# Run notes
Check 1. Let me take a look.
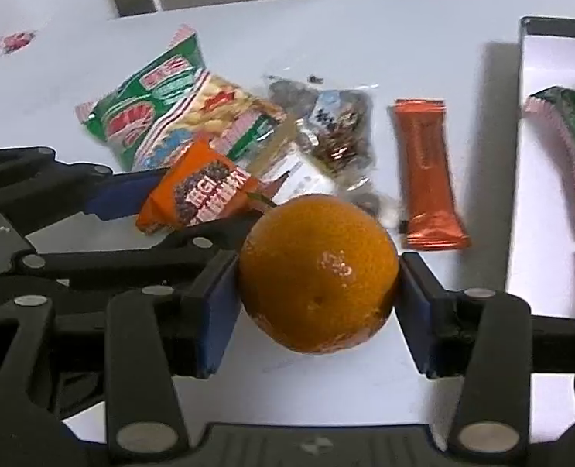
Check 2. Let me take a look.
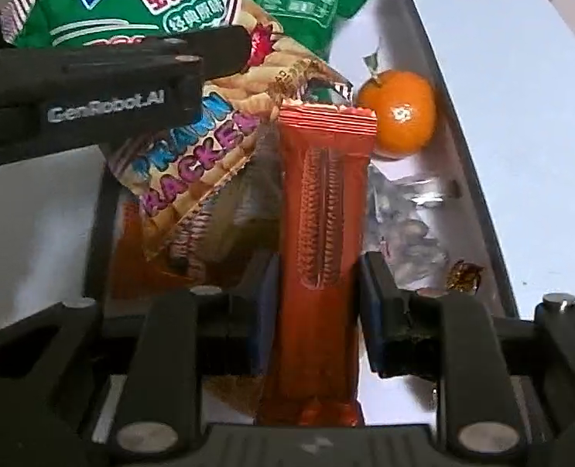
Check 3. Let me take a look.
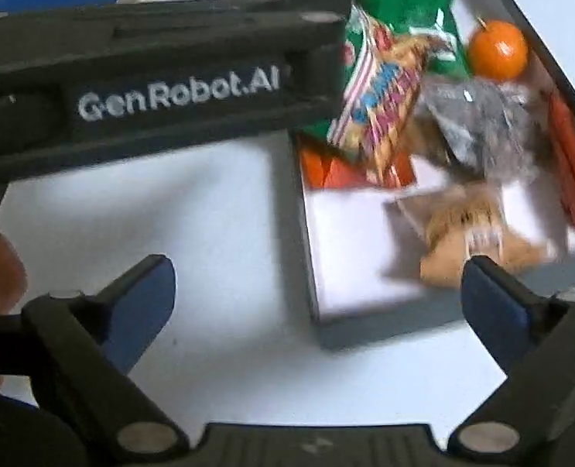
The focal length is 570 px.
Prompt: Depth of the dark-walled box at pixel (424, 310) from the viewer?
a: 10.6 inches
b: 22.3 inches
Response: a: 10.6 inches

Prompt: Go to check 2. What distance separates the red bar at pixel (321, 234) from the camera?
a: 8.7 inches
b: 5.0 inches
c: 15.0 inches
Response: b: 5.0 inches

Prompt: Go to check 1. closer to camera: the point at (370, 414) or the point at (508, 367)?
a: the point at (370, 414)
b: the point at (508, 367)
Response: b: the point at (508, 367)

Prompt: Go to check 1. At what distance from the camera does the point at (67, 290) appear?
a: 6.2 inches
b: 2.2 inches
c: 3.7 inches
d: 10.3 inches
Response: a: 6.2 inches

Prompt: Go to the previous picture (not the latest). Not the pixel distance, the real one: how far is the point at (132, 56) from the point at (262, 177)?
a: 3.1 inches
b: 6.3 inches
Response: a: 3.1 inches

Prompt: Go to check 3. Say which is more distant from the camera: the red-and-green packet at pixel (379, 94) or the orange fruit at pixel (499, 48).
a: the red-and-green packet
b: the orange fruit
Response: b: the orange fruit

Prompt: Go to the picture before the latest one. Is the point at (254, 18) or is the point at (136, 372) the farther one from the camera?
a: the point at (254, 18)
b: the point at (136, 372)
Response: a: the point at (254, 18)

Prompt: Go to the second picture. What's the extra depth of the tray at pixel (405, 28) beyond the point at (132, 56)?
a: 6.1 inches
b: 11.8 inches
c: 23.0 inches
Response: a: 6.1 inches

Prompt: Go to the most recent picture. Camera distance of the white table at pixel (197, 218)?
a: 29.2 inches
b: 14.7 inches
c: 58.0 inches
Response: b: 14.7 inches

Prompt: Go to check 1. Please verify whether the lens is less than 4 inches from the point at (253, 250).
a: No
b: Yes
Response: a: No

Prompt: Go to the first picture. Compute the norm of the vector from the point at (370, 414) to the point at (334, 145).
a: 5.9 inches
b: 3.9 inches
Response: a: 5.9 inches

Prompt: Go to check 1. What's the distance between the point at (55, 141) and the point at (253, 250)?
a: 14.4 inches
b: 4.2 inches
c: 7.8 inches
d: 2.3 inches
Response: a: 14.4 inches

